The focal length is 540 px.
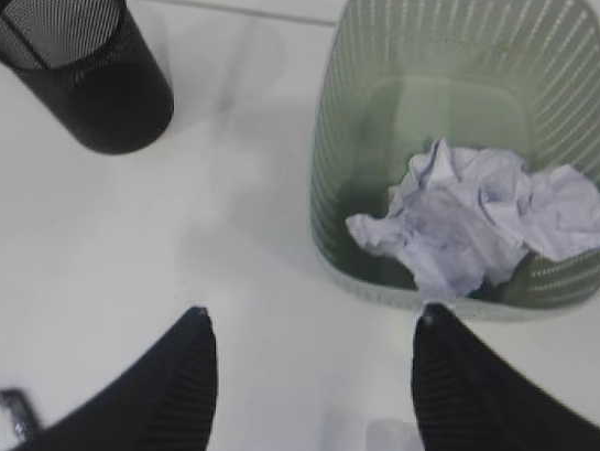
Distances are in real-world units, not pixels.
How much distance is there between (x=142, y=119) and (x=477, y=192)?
227 mm

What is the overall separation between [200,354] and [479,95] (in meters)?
0.34

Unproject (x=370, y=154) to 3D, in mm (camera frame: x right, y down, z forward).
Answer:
(50, -50, 378)

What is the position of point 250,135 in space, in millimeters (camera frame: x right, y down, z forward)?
(-36, -66, 395)

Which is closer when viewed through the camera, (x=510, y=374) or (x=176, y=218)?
(x=510, y=374)

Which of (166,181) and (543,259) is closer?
(543,259)

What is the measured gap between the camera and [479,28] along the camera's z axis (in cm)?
35.2

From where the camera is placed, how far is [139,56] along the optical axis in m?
0.34

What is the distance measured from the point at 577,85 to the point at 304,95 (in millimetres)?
184

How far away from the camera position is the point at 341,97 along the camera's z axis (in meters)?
0.35

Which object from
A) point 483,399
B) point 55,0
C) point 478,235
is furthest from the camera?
point 55,0

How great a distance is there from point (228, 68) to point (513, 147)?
219mm

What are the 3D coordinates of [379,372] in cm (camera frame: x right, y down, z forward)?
(4.8, 8.9, 33.0)

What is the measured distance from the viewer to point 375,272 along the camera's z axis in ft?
1.13

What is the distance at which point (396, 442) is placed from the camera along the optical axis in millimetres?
317

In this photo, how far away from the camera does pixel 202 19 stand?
436mm

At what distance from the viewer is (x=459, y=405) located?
89 mm

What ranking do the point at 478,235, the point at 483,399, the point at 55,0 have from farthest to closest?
1. the point at 55,0
2. the point at 478,235
3. the point at 483,399

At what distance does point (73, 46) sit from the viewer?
384 millimetres

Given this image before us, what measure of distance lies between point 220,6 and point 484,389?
1.383 feet

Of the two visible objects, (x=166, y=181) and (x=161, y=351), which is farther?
(x=166, y=181)

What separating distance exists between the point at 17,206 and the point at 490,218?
0.32 metres

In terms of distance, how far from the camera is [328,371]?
1.093 ft
